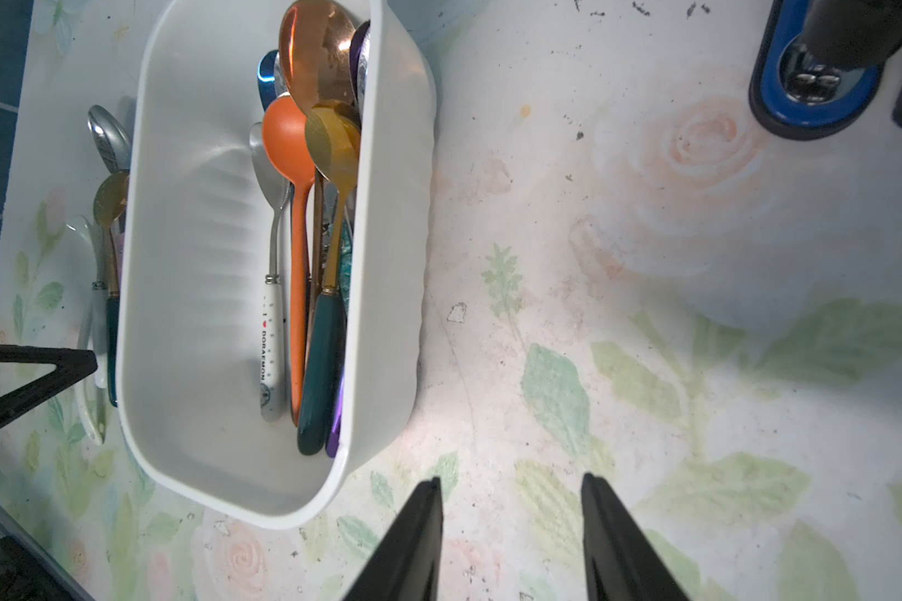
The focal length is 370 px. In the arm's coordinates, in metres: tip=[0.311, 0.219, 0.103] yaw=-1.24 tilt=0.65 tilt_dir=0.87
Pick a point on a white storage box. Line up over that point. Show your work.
White storage box: pixel (197, 227)
Where the gripper would land: (568, 406)
Error right in the picture ≈ -0.215 m
Error up in the picture ≈ 0.089 m
Picture right, in the arm's axes = (cos(yaw), sin(yaw)) = (cos(-1.24), sin(-1.24)) = (0.325, -0.946)
Picture up, in the arm's axes = (-sin(yaw), cos(yaw)) = (0.946, 0.325)
Move = error right * picture right + error up * picture up = -0.215 * (0.325, -0.946) + 0.089 * (0.946, 0.325) = (0.014, 0.232) m
New position = tip + move = (0.311, 0.219) + (0.014, 0.232) = (0.325, 0.451) m
Distance to move = sqrt(0.014^2 + 0.232^2) = 0.232 m
Already lined up (within 0.02 m)? 0.232 >= 0.02, so no
